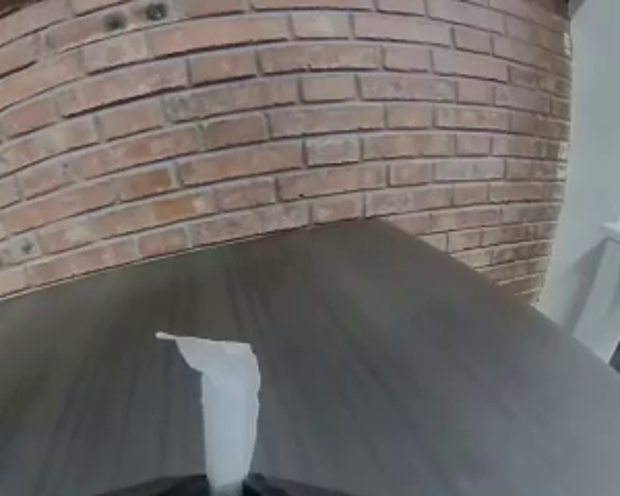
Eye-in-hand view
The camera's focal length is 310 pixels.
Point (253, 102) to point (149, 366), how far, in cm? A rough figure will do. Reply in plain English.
The actual distance between point (253, 102) and point (149, 366) is close to 48 cm.
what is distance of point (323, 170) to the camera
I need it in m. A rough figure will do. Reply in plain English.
The depth of point (323, 170) is 0.63 m.
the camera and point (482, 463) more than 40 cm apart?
no
